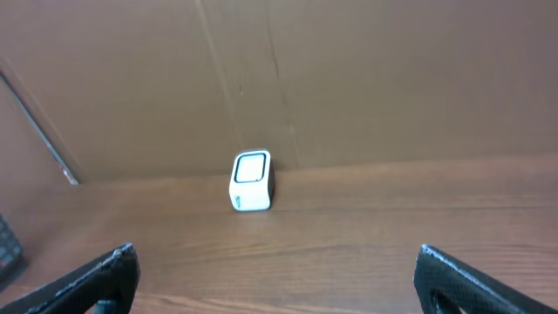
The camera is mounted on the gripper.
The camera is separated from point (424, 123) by 61.8 centimeters.
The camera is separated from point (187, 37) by 63.8 centimeters.
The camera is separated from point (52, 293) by 6.2 centimeters.
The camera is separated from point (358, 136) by 67.1 centimeters.
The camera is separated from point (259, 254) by 52.8 centimeters.
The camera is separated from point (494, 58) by 52.6 centimeters.
